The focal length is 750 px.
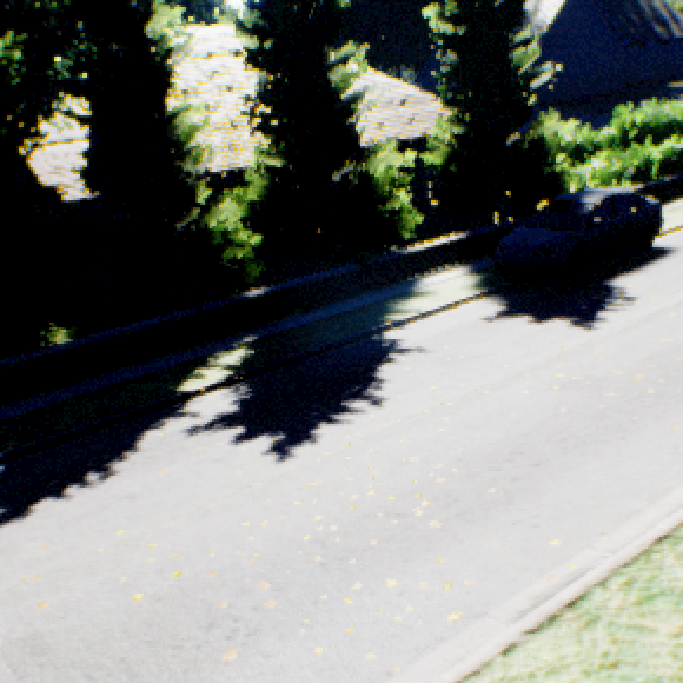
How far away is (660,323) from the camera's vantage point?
1289 cm

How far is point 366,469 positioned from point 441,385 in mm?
3064

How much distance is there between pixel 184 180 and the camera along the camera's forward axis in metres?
17.3

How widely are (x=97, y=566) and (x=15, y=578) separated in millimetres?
894

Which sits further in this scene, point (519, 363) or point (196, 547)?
point (519, 363)

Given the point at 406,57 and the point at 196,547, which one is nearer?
the point at 196,547

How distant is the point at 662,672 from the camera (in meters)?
4.71

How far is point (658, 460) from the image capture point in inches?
314

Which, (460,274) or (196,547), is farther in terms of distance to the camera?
(460,274)

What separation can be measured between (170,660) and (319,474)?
3.49 metres

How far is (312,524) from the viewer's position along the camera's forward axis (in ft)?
25.9

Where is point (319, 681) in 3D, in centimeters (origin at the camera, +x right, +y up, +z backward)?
(-17, -258, -540)

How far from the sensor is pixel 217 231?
17206mm

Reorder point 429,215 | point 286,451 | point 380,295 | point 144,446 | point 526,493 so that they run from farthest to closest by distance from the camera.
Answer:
point 429,215 > point 380,295 > point 144,446 > point 286,451 > point 526,493

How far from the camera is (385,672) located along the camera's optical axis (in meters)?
5.38

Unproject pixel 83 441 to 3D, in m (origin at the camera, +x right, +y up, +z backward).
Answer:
(-4.07, -1.65, -12.02)

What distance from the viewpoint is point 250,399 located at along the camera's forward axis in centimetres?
1269

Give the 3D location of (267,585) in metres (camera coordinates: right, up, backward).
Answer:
(-0.69, -2.30, -6.84)

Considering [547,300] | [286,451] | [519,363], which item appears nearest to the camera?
[286,451]

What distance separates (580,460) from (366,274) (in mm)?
11896

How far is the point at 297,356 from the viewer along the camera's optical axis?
14.6 metres

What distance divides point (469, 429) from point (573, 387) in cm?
191

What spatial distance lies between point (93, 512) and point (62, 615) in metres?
2.33
